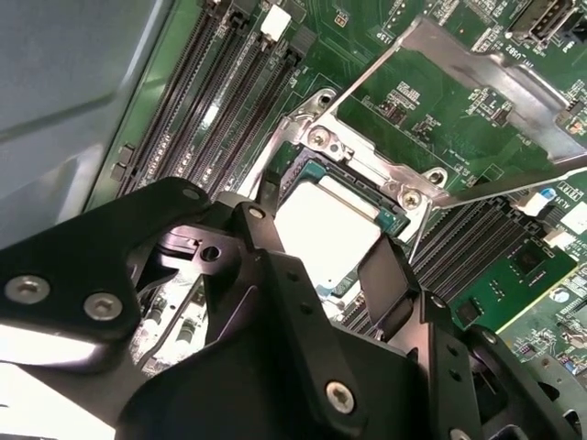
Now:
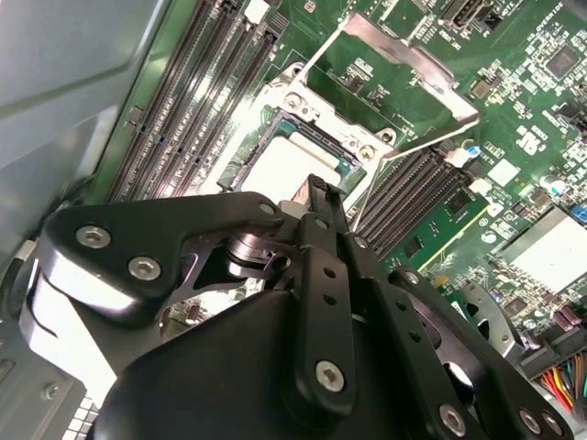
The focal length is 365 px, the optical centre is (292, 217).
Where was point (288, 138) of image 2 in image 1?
[317, 184]
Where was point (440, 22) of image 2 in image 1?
[508, 35]
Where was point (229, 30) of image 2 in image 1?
[240, 51]
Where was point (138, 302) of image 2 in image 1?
on the gripper
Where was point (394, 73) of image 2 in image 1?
[448, 100]
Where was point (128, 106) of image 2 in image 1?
[116, 146]
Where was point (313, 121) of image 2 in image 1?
[344, 160]
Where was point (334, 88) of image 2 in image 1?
[371, 120]
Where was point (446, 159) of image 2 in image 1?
[515, 206]
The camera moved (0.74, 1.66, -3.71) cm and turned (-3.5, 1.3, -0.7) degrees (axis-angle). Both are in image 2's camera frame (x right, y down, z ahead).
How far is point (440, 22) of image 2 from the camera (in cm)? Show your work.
In image 1: (508, 35)
Lens distortion: small
With the camera's turn undone = (508, 35) rotated by (3.5, -1.3, 0.7) degrees = (506, 12)
Parallax in x = 506 - 440 = 66 px
Pixels from centre = 506 - 292 = 214 px
Depth = (focal length · move right - pixels from centre · move ahead) / parallax = (365 · 0.74 - 214 · (-3.71)) / 66 = (270.1 - (-793.94)) / 66 = 1064.04 / 66 = 16.1 cm
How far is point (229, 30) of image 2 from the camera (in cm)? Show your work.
In image 1: (240, 51)
Lens distortion: small
With the camera's turn undone = (240, 51) rotated by (3.5, -1.3, 0.7) degrees = (232, 22)
Parallax in y = 22 - 30 = -8 px, too small to triangulate
Depth ≈ 16.1 cm
